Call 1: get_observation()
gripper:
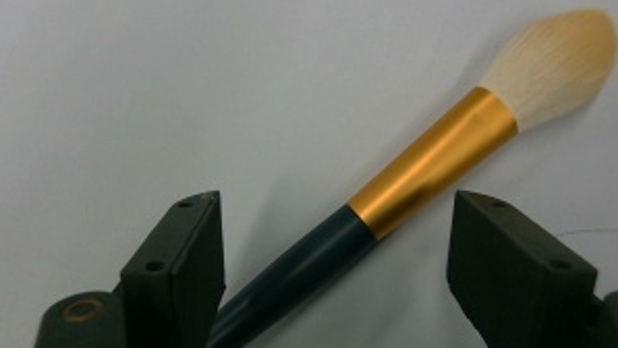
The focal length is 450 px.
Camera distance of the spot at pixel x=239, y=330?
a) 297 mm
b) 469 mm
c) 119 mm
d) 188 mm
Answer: c) 119 mm
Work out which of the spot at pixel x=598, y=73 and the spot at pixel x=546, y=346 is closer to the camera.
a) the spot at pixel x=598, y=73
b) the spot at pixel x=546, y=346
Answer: b) the spot at pixel x=546, y=346
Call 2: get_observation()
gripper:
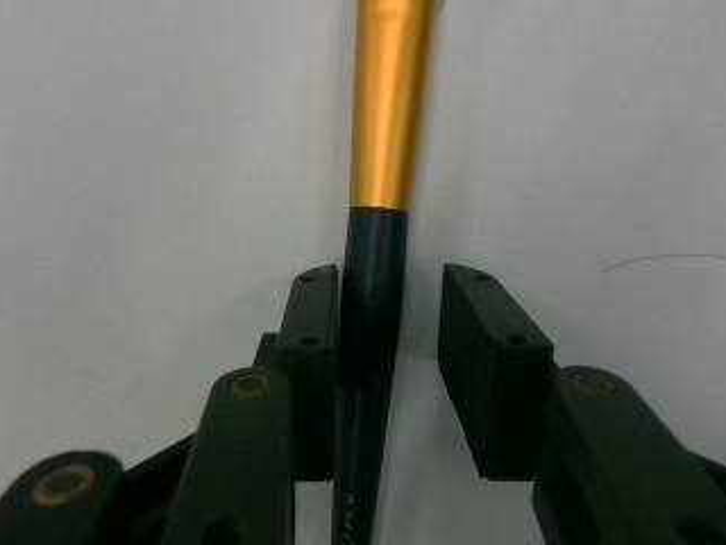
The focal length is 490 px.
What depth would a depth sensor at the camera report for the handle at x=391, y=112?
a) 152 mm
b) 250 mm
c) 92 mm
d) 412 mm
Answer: c) 92 mm
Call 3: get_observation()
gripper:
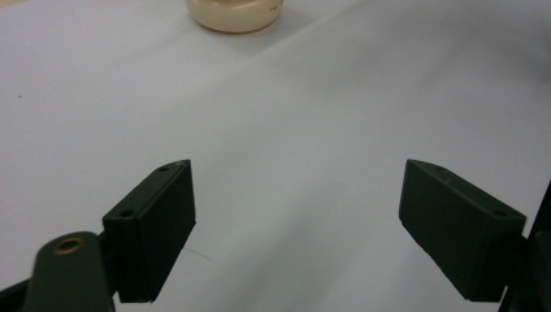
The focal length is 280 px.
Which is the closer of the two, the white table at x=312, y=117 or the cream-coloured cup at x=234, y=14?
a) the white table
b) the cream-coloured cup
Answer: a) the white table
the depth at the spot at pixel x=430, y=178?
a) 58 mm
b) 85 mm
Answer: b) 85 mm
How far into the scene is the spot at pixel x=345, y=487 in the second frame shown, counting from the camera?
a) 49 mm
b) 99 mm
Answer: b) 99 mm
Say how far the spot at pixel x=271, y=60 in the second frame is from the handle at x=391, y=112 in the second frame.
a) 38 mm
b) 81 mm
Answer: a) 38 mm
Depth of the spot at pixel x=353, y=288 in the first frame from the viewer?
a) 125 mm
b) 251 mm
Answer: a) 125 mm
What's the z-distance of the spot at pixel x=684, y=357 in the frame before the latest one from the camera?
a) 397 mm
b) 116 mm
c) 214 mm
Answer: b) 116 mm
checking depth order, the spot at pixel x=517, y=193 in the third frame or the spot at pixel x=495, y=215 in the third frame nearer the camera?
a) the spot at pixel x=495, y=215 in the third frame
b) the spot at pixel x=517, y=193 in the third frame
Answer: a) the spot at pixel x=495, y=215 in the third frame
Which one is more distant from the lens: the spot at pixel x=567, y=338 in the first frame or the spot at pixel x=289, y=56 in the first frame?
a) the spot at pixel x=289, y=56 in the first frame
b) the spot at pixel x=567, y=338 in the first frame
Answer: a) the spot at pixel x=289, y=56 in the first frame
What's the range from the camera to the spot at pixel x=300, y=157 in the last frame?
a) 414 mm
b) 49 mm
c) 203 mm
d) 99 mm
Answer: c) 203 mm
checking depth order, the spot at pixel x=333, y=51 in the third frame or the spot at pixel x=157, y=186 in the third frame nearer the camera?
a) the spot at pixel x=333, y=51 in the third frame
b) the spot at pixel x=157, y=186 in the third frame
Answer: b) the spot at pixel x=157, y=186 in the third frame
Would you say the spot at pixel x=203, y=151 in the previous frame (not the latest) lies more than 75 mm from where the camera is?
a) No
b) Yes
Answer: b) Yes
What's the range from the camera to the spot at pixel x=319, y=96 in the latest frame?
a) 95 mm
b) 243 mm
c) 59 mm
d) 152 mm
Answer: b) 243 mm
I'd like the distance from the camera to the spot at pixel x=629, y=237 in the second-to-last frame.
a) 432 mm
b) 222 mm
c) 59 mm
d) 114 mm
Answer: d) 114 mm
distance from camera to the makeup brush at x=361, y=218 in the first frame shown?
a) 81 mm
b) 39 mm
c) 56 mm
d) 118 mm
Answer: d) 118 mm
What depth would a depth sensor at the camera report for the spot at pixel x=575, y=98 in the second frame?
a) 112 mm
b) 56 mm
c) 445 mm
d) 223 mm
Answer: a) 112 mm
